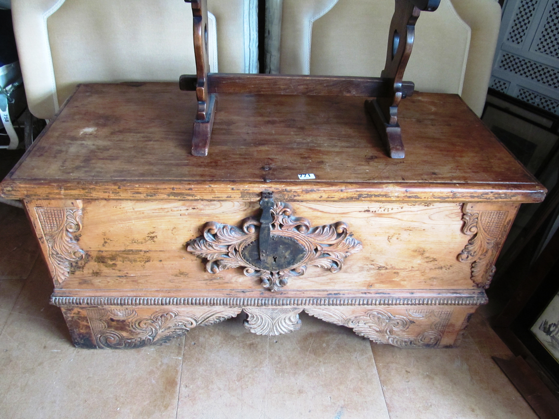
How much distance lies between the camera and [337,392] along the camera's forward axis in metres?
1.22

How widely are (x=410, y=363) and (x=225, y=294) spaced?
2.03ft

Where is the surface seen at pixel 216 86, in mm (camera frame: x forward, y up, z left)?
(1137, 330, 167)

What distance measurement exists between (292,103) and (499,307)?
102cm

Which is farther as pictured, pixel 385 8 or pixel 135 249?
pixel 385 8

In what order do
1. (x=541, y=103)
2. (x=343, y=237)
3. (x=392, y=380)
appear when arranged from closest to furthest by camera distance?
(x=343, y=237)
(x=392, y=380)
(x=541, y=103)

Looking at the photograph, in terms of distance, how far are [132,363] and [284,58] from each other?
43.3 inches

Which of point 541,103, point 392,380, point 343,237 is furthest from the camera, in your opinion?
point 541,103

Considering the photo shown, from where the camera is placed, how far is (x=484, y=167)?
104 centimetres

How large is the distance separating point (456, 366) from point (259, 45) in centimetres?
127

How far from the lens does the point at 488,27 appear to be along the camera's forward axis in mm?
1400

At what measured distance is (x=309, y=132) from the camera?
3.81 ft

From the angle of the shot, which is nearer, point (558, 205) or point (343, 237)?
point (343, 237)

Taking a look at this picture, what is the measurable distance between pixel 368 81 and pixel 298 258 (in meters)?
0.51

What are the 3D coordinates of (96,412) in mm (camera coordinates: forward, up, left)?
(1138, -545, 491)

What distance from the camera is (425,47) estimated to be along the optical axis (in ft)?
4.75

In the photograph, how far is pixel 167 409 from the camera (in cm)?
116

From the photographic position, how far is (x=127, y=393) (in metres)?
1.19

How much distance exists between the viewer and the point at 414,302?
1188mm

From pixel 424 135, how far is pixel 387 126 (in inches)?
5.5

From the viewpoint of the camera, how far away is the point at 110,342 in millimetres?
1265

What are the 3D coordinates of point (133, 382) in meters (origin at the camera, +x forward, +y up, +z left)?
(1.22, -0.50, 0.42)

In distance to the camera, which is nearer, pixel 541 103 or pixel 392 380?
pixel 392 380
